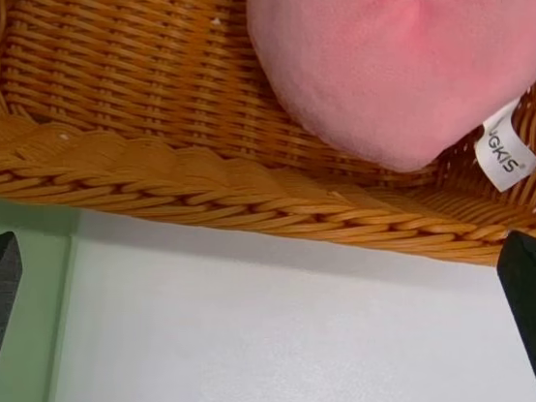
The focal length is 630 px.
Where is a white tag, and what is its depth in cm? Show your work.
Pixel: (505, 149)
Edges: (476, 157), (522, 141)
Size in the image = sqrt((522 - 476)^2 + (157 - 141)^2) = 49 px
Actual size: about 1.9 cm
Depth = focal length * actual size / size in the image = 630 * 1.9 / 49 = 24.4 cm
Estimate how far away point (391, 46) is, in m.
0.229
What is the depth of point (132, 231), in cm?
31.6
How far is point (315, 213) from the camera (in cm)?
23.2
